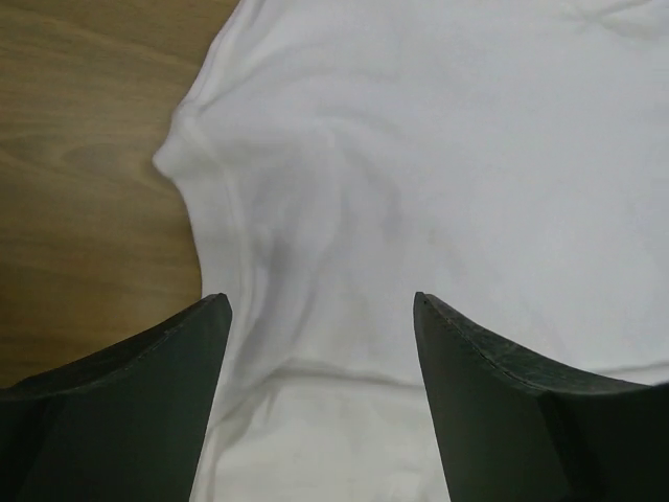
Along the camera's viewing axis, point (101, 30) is 8 inches out.
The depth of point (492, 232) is 11 inches.
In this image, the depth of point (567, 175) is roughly 11 inches.
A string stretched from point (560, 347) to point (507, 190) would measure 5 inches.
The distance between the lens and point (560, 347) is 12 inches.
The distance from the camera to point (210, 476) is 10 inches.
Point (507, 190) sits 10 inches from the camera.
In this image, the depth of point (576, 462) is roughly 2 inches.
